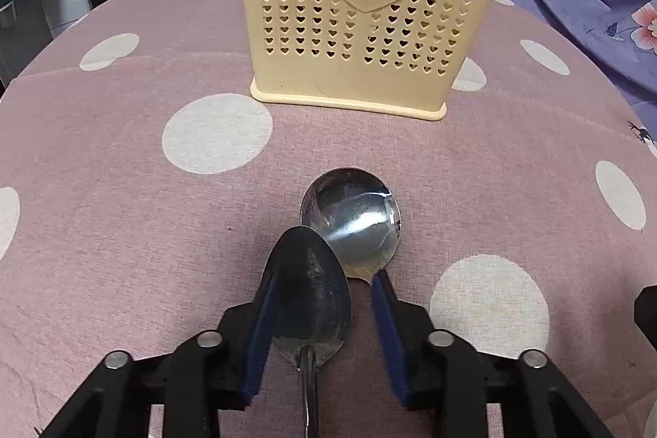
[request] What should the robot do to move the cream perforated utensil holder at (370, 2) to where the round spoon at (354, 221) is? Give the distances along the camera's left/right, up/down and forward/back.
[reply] 0.010 m left, 0.108 m down, 0.006 m back.
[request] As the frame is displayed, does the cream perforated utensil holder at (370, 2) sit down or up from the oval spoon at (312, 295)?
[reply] Up.
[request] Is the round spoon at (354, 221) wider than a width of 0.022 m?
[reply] Yep.
